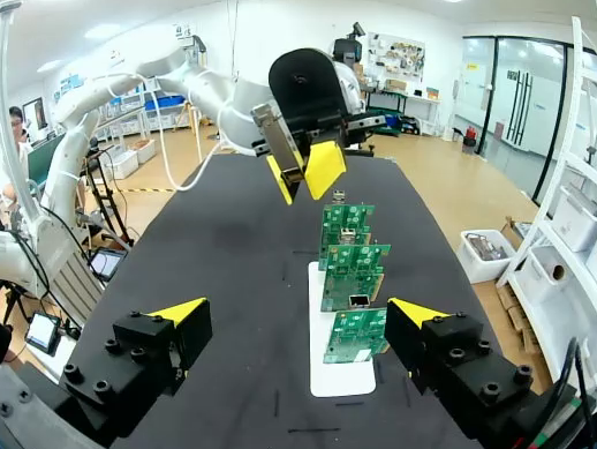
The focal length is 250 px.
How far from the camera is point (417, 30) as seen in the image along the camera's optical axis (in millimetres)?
2804

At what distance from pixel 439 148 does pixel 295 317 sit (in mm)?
3949

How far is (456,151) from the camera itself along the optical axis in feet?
10.560

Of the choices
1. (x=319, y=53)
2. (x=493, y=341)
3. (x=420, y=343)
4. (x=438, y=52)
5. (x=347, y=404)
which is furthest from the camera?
(x=438, y=52)

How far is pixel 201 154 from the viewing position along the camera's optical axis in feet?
9.081

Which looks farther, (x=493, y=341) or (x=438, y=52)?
(x=438, y=52)

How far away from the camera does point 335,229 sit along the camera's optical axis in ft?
1.042

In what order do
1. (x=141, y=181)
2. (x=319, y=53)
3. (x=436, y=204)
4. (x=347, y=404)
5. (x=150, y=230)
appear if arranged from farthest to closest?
(x=141, y=181) → (x=436, y=204) → (x=150, y=230) → (x=347, y=404) → (x=319, y=53)

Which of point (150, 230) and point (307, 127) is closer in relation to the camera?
point (307, 127)

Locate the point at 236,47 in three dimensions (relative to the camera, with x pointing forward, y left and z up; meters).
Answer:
(3.106, 1.034, 2.848)

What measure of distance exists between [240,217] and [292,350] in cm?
32.2

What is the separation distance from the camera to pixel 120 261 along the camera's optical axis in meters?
0.902

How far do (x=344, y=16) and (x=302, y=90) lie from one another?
4.182m

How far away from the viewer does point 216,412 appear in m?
0.210

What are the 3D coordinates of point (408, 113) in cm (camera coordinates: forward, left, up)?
(372.4, -195.9, 198.0)

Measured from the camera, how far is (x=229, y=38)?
3.001 metres

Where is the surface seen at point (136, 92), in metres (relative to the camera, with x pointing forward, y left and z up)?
(3.559, 3.287, 2.593)

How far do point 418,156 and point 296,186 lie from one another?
3.315m

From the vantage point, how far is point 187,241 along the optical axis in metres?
0.459

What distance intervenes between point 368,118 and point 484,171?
365.1cm

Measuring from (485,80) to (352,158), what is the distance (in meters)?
4.159

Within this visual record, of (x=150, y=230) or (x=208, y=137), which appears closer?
(x=150, y=230)

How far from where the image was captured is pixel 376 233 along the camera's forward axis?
1.577 feet
